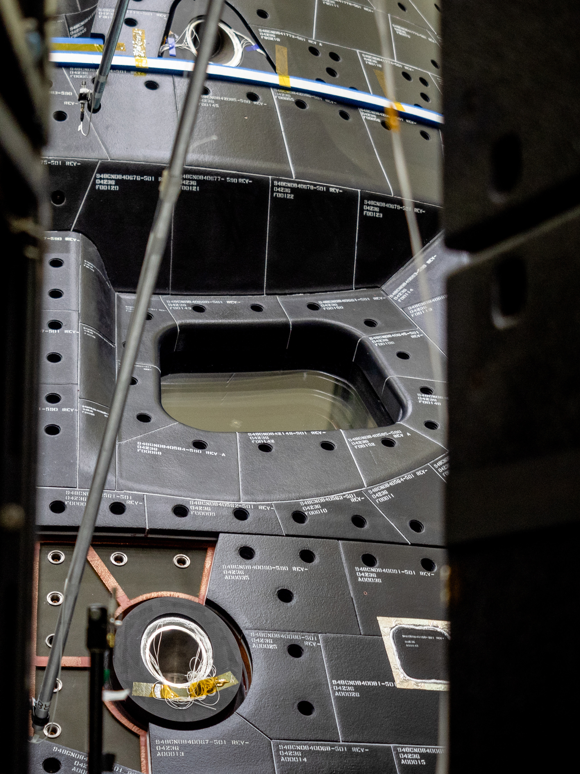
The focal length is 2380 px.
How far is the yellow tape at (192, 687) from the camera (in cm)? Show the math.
Edges: (131, 694), (237, 682)
Physical size ≈ 16.5 cm
Size in the image = √((237 − 131)² + (694 − 682)²) = 107 px
Distance from the camera = focal length × physical size / size in the image = 2380 × 16.5 / 107 = 367.0 cm
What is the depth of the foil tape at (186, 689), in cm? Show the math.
Edges: (131, 694), (237, 682)
Physical size ≈ 16.5 cm
Size in the image = √((237 − 131)² + (694 − 682)²) = 107 px
Distance from the camera = focal length × physical size / size in the image = 2380 × 16.5 / 107 = 367.0 cm
